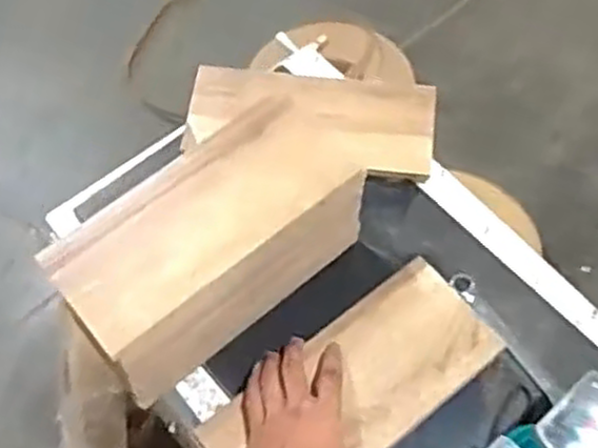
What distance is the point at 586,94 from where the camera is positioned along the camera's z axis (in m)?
2.094

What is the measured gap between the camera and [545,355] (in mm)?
835

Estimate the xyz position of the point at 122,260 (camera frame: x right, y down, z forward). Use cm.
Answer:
(-16.7, 3.4, 75.1)

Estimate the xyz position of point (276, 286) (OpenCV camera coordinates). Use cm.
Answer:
(-2.4, 6.7, 85.3)

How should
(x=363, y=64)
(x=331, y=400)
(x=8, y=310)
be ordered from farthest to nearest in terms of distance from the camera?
1. (x=363, y=64)
2. (x=8, y=310)
3. (x=331, y=400)

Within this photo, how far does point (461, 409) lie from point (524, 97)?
4.738 feet

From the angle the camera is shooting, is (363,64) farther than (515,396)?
Yes

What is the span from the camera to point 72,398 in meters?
1.388

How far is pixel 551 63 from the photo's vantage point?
2.098 metres

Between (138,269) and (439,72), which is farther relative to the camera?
(439,72)

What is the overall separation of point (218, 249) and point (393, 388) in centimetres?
22.5

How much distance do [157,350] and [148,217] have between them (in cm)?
12.9

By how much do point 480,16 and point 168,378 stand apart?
1.644 meters

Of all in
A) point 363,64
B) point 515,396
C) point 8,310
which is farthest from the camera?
point 363,64

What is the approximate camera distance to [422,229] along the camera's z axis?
35.56 inches

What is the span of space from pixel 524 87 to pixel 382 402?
150.1 centimetres

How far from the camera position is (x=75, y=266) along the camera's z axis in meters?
0.746

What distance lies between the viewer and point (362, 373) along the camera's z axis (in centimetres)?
80.7

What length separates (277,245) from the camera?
0.783 m

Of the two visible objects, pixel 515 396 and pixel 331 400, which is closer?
pixel 331 400

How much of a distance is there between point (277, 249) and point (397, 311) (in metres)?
0.145

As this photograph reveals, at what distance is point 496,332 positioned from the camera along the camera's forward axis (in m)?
0.821

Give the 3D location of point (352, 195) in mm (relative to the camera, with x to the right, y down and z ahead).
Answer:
(55, -30, 826)
